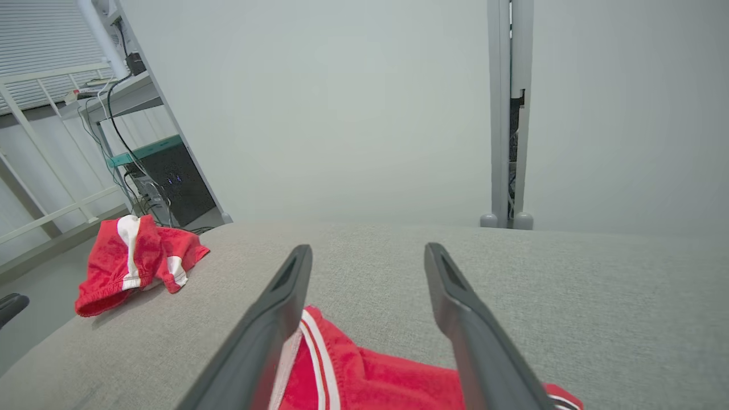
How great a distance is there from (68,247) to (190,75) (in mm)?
1635

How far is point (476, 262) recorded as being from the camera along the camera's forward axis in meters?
0.33

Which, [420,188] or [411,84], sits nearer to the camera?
[411,84]

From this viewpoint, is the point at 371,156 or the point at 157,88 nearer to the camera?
the point at 371,156

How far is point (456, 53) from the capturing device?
536 millimetres

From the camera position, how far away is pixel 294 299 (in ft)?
0.28

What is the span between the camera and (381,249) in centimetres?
40.8

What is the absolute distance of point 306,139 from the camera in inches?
30.03

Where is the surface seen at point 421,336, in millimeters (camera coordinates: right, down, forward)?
(54, 121, 255)

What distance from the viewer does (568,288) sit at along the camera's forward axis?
0.27 metres

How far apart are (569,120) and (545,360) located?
475 mm

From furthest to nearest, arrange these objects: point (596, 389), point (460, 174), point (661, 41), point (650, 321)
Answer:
point (460, 174) > point (661, 41) > point (650, 321) > point (596, 389)

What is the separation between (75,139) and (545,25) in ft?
8.65

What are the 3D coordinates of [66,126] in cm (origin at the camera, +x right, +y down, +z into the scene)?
(-193.1, -51.0, 175.6)

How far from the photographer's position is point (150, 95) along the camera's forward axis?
0.94 meters

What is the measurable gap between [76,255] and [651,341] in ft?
7.94

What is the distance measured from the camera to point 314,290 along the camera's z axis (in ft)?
1.15

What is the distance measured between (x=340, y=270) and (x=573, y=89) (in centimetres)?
51.2

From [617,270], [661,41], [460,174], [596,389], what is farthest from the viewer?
[460,174]

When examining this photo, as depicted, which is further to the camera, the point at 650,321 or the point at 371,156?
the point at 371,156

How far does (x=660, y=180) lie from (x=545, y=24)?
0.35 m

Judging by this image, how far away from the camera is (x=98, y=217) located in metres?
1.88

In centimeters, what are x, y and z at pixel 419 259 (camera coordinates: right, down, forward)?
(7.4, 7.1, 36.4)
